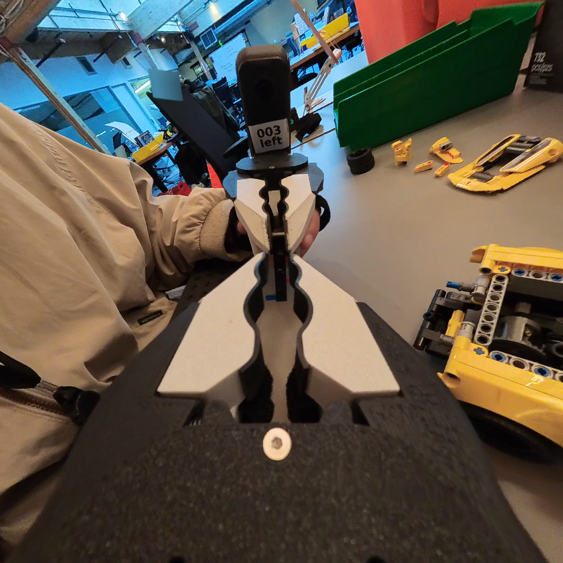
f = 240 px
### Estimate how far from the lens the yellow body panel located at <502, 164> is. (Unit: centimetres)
29.2 cm

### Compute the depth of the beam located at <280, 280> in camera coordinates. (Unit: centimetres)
16.5 cm

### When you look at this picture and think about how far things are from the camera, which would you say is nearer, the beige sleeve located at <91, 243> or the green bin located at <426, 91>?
the beige sleeve

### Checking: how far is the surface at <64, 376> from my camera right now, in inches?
8.7 in

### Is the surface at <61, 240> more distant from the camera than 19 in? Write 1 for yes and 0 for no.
0

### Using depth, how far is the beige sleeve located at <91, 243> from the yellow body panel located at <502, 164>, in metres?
0.512 m

